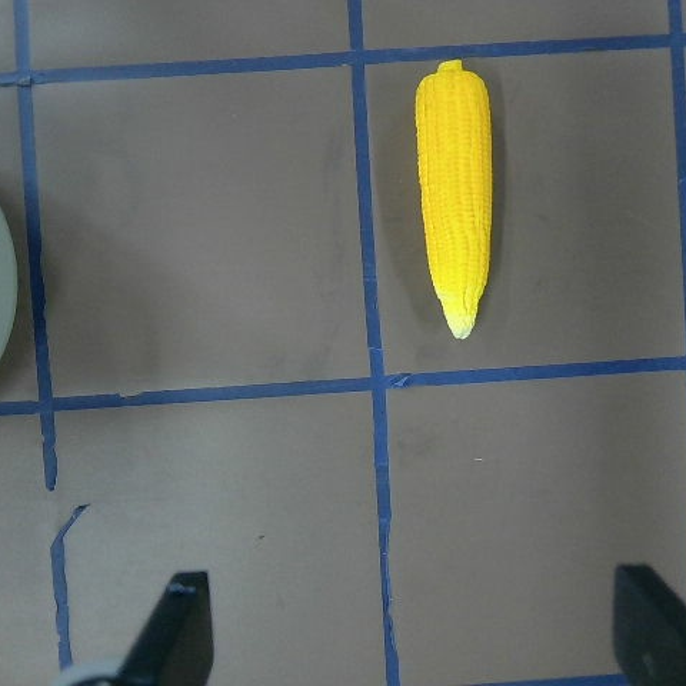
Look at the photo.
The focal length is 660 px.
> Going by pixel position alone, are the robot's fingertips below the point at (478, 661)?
no
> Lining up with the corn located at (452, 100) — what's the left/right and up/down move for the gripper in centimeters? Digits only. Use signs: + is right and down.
4.7, -19.0
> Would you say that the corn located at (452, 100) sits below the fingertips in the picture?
no
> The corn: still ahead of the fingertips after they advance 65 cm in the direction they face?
no
